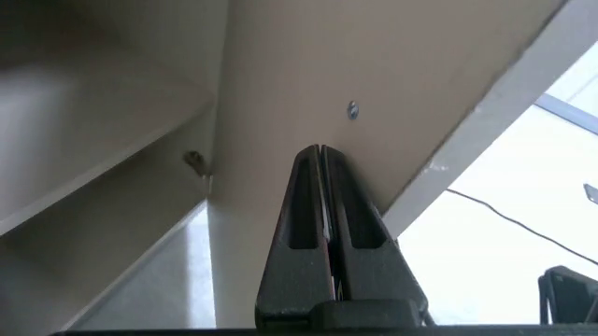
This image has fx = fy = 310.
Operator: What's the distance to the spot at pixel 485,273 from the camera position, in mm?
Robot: 945 millimetres.
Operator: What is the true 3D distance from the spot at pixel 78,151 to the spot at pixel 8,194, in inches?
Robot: 2.9 inches.
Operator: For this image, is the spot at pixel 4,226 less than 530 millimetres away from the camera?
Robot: Yep.
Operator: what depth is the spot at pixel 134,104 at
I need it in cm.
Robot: 40.6 centimetres.
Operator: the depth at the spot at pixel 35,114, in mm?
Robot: 350 millimetres.
